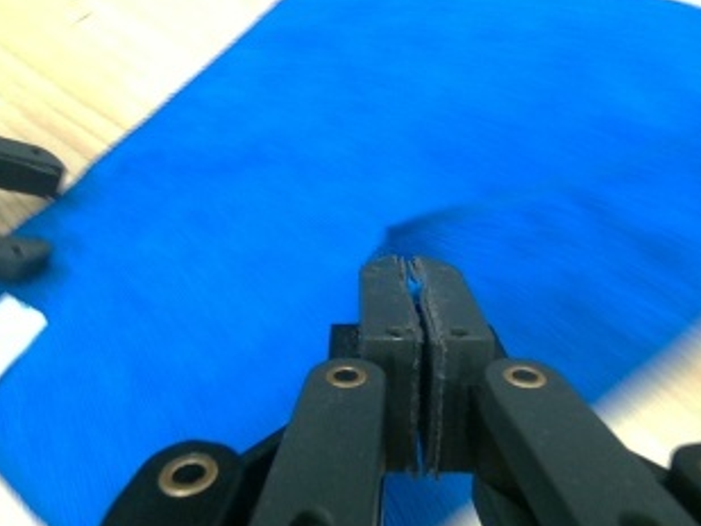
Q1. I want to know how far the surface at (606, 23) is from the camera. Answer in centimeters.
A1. 20.6 cm

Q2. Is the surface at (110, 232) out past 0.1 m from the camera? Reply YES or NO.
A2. YES

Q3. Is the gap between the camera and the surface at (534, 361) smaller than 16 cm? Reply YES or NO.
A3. YES

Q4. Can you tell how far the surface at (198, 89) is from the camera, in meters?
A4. 0.232 m

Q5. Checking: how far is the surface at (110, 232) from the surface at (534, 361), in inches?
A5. 7.0 in

